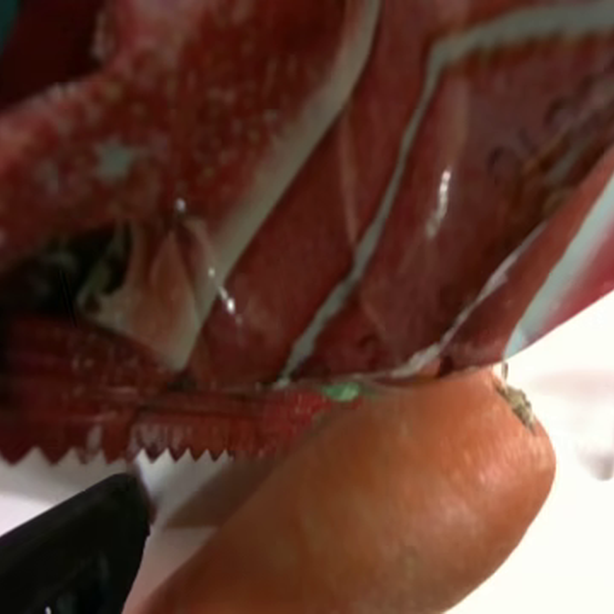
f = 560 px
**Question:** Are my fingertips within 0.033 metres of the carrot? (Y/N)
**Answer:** Y

